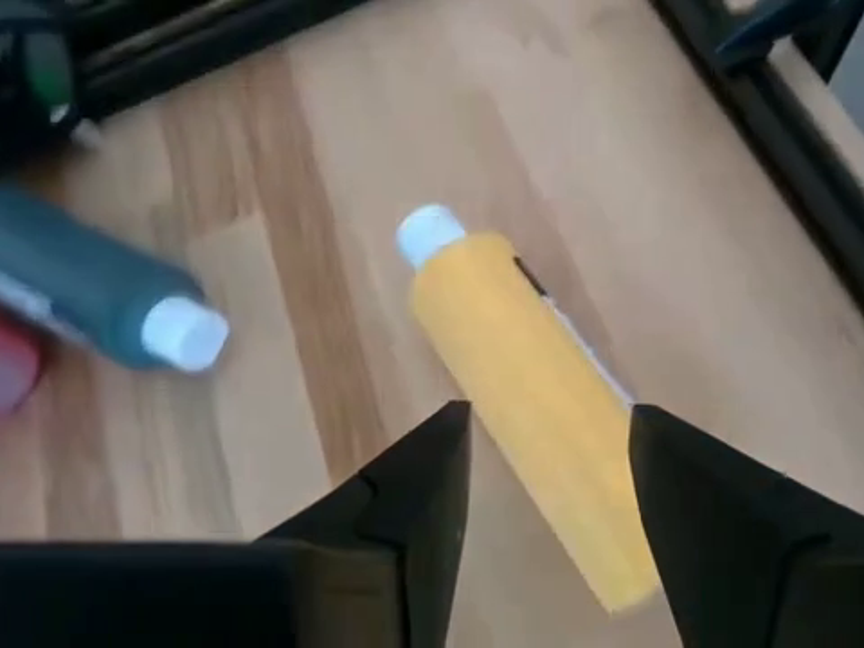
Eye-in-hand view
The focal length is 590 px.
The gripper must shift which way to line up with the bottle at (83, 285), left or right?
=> left
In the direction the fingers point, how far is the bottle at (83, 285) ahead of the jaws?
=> around 5.5 inches
